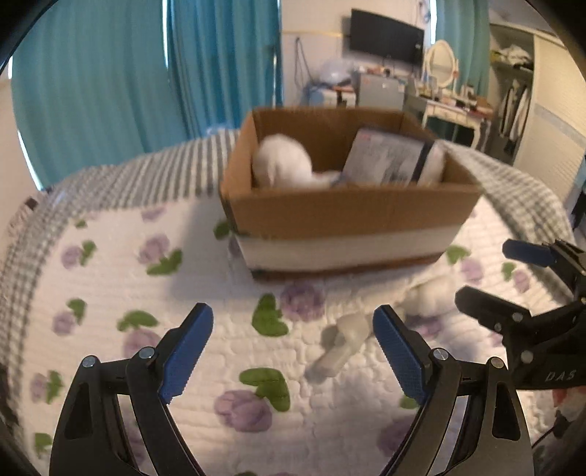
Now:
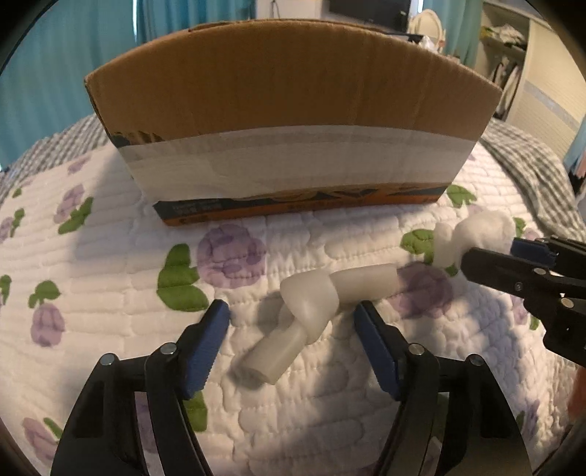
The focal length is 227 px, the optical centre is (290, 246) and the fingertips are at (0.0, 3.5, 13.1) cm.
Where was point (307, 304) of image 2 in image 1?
[352, 332]
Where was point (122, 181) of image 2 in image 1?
[204, 238]
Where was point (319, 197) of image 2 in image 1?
[358, 266]
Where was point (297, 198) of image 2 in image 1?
[345, 268]
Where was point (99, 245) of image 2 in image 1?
[198, 290]
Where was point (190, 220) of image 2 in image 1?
[273, 278]
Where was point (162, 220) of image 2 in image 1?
[252, 277]
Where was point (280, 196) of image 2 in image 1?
[336, 267]
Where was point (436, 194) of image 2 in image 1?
[434, 258]
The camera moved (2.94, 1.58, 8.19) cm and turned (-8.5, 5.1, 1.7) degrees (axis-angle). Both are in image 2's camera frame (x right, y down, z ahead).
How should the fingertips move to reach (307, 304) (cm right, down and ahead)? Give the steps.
In image 1: (352, 332)
Lens distortion: too large to triangulate
Depth by eye ~ 9.7 cm
Right of the camera = (x - centre x) * depth / focal length = (307 - 290) * 9.7 / 227 = 0.7 cm
Down from the camera = (y - centre y) * depth / focal length = (304 - 246) * 9.7 / 227 = 2.5 cm
Offset = (right, down, depth) - fingertips = (0.7, 2.5, 9.7) - (0.0, 3.5, 13.1) = (0.7, -1.0, -3.4) cm
Would the fingertips close on that exact spot? no
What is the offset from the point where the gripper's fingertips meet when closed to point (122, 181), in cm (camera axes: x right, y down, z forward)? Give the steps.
In image 1: (204, 238)
Lens distortion: too large to triangulate
Depth by eye ~ 15.5 cm
Right of the camera ~ -15.2 cm
Down from the camera ~ -5.8 cm
Offset = (right, down, depth) - fingertips = (-15.2, -5.8, 15.5) - (0.0, 3.5, 13.1) = (-15.2, -9.3, 2.4) cm
Would the fingertips close on that exact spot? no
